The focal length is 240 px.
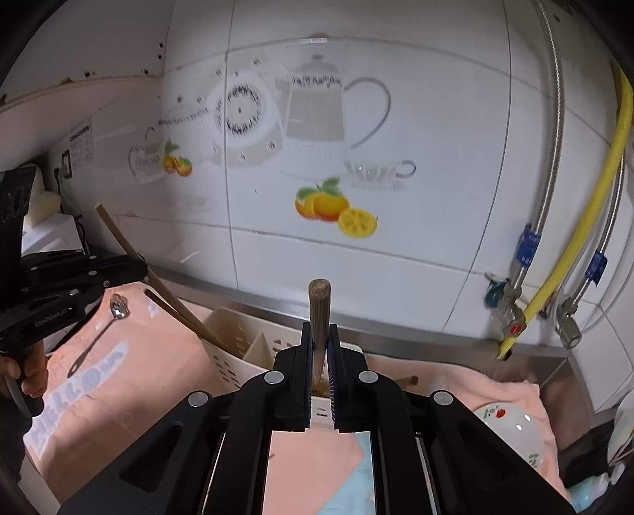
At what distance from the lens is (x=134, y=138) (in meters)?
0.285

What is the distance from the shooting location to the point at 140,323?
0.432 metres

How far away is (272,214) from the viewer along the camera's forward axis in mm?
302

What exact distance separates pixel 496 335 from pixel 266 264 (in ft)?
1.233

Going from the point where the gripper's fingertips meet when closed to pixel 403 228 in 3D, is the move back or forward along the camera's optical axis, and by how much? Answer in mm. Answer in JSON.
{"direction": "forward", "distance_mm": 136}

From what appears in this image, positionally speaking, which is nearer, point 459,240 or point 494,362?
point 459,240

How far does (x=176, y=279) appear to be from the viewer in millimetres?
397

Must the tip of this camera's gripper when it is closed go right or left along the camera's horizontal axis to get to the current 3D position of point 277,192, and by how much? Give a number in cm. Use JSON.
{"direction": "left", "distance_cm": 4.9}

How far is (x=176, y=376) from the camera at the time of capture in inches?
13.61

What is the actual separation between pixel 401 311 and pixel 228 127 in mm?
335

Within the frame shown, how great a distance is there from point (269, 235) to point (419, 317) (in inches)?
9.39

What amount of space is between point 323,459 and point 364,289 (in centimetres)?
24.9

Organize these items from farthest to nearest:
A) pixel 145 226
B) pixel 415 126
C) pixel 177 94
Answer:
pixel 145 226 → pixel 177 94 → pixel 415 126

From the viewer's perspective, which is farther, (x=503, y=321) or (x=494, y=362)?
(x=494, y=362)

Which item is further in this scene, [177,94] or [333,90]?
[177,94]

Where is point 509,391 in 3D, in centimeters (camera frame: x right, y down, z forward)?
(32.9, 20.8, 27.6)

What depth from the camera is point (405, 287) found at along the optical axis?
303 millimetres

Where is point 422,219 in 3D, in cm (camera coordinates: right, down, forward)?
(11.9, -5.6, 25.3)

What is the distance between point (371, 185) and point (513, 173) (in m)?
0.171

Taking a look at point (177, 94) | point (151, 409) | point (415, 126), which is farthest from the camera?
point (151, 409)

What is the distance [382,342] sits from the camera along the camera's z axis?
32.9 centimetres

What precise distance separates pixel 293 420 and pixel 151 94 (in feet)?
1.440

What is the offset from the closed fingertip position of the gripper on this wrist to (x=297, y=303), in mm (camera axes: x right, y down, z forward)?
(-30, 15, 238)

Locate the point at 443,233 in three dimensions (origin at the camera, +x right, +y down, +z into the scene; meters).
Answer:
(0.147, -0.041, 0.253)

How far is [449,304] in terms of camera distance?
29.8 cm

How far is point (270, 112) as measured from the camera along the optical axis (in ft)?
0.759

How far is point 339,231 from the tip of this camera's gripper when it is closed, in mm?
181
